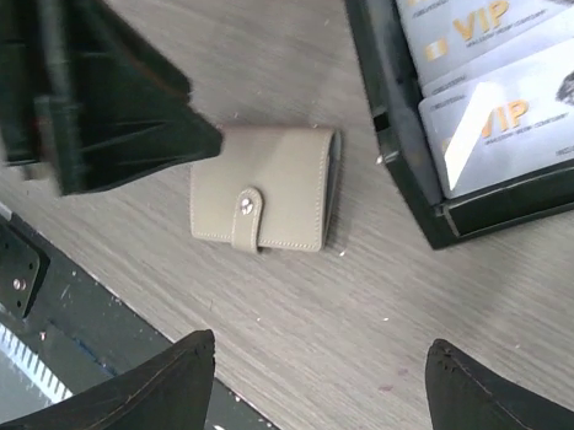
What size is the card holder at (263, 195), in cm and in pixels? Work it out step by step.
Physical size ≈ 8.0 cm
Edges: (266, 127), (266, 247)
Size in the image = 247 - 127 = 120 px
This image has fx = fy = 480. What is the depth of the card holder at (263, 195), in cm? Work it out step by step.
Depth = focal length × physical size / size in the image = 480 × 8.0 / 120 = 32.0 cm
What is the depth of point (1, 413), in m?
0.475
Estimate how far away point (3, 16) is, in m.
0.164
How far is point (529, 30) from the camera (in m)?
0.235
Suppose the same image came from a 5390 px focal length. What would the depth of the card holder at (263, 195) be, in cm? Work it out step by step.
Depth = focal length × physical size / size in the image = 5390 × 8.0 / 120 = 359.3 cm
